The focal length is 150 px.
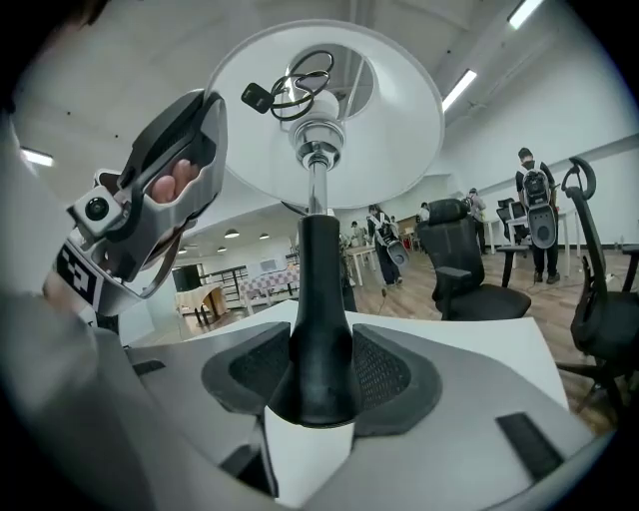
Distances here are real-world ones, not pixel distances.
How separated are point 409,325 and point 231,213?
407.1 cm

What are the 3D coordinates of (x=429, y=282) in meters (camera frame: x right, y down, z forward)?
(1.870, 0.572, 2.245)

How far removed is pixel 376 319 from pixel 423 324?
13.6 cm

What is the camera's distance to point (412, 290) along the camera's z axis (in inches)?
85.90

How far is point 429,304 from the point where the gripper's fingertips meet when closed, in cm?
214.8

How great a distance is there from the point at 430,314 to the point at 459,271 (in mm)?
1187

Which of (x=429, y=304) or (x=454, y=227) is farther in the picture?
(x=429, y=304)

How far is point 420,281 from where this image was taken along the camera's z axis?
94.98 inches

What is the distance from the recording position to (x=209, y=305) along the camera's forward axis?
287.8 cm

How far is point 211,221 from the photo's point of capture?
342.8 centimetres

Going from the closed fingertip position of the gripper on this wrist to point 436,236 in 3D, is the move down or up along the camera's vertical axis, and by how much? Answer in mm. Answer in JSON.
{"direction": "up", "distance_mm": 149}

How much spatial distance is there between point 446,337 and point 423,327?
67 millimetres

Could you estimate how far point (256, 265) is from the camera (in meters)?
2.504

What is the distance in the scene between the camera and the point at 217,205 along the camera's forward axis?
11.035ft

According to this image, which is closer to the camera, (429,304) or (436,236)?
(436,236)

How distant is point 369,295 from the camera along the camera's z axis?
248.8 centimetres

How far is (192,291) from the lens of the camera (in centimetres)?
225.4

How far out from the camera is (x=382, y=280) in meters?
3.031

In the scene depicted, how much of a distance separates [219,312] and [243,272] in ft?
3.777

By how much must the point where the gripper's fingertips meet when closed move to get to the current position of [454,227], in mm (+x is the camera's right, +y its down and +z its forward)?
(989, -219, 787)

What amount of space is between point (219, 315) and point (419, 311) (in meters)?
3.877

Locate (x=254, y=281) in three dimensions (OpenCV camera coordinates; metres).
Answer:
(-1.012, 0.492, 2.171)

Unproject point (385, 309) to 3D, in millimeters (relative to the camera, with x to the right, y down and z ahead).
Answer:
(882, 817, 1882)
